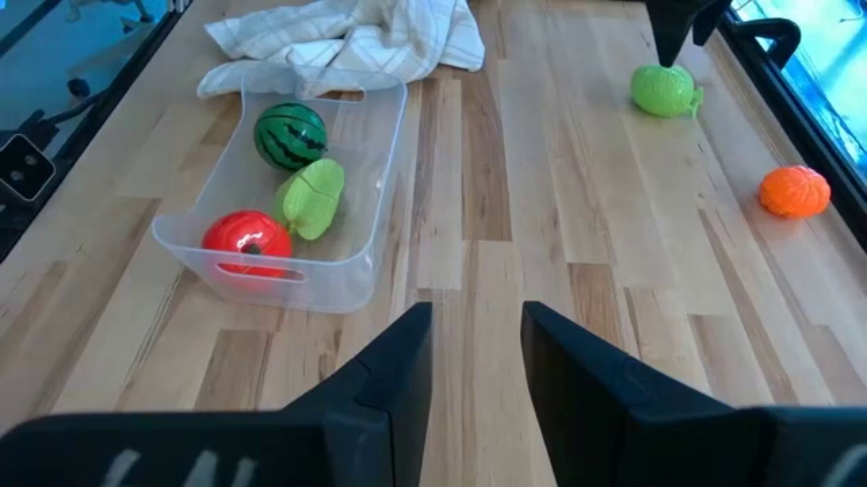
> Let's figure out how wide the striped round green fruit at (667, 95) is. I need it in m. Answer in JSON.
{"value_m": 0.050}
> Longest side of the striped round green fruit at (667, 95) — how long in m? Answer in JSON.
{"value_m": 0.079}
> Nearer to camera: the dark-green striped ball at (290, 134), or the striped round green fruit at (667, 95)? Answer in JSON.
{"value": "dark-green striped ball"}
> The red fruit at (245, 232) — depth in m? Answer in JSON.
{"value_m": 0.300}
